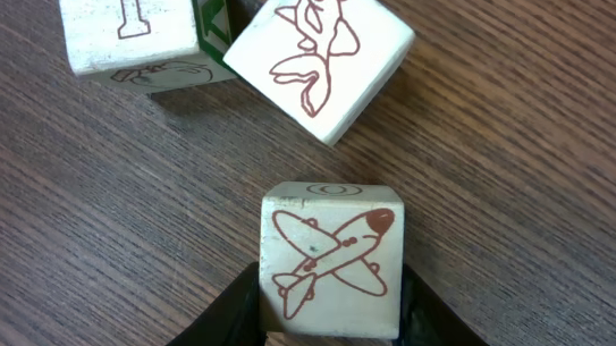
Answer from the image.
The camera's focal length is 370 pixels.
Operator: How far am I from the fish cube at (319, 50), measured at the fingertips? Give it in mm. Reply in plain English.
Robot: About 57 millimeters straight-line.
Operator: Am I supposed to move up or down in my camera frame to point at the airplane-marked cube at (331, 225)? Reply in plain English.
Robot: It has to go up to point at the airplane-marked cube at (331, 225).
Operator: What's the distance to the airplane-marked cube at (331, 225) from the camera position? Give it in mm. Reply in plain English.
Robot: 80 millimeters or so.
